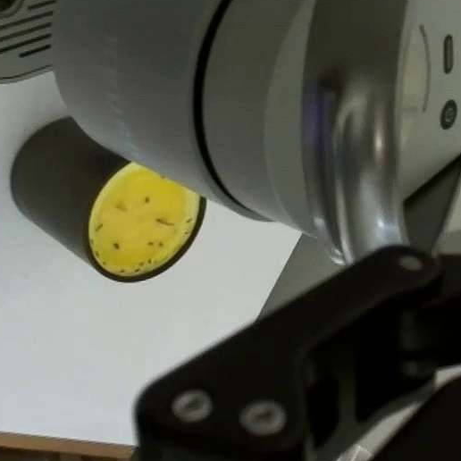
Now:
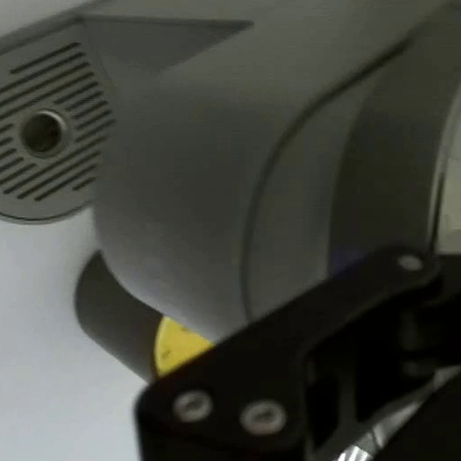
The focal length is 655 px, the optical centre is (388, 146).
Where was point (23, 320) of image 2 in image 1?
out of view
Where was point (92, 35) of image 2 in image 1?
out of view
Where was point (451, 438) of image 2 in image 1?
on the gripper
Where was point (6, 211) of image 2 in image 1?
out of view
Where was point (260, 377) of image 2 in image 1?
on the gripper
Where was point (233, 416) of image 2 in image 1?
on the gripper
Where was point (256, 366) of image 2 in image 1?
on the gripper
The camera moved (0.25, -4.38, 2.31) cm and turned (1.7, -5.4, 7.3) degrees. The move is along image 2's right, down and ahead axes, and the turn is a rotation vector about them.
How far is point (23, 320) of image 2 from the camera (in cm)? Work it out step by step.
Same point in image 1: out of view, so can't triangulate
Depth by eye ≈ 41.9 cm
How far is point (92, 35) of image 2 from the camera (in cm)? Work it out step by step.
Same point in image 1: out of view, so can't triangulate
Depth by eye ≈ 40.2 cm
